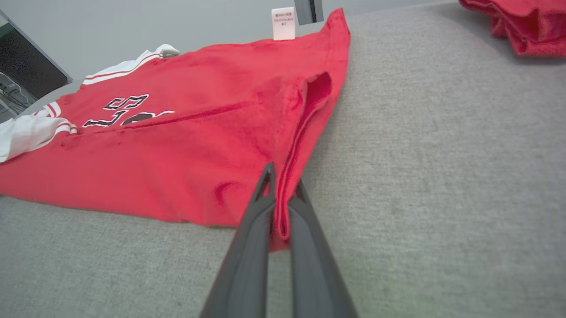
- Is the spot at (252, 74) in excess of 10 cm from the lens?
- yes
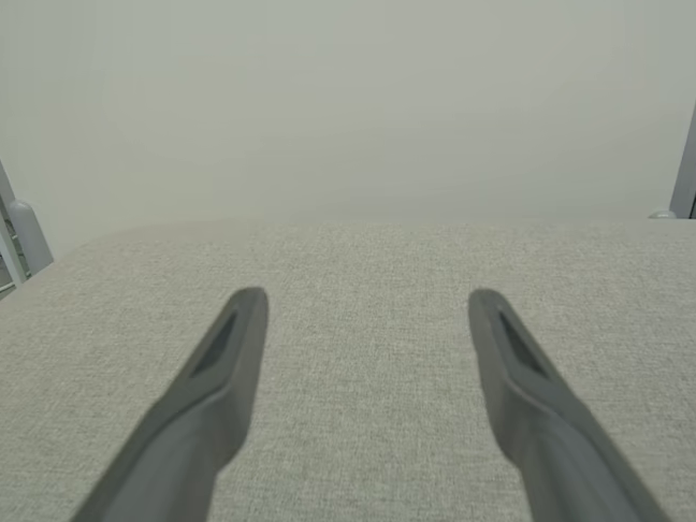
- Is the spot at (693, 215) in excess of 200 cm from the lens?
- no
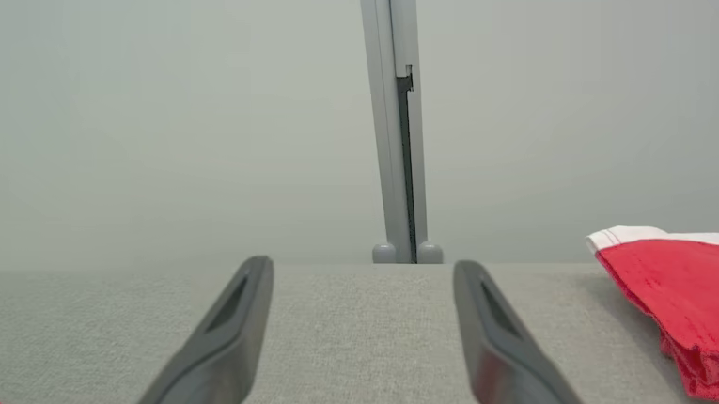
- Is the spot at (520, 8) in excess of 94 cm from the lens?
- no
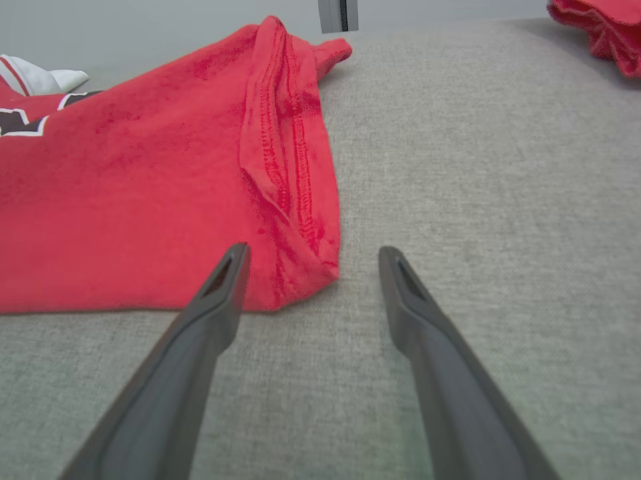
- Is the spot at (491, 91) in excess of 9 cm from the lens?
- yes
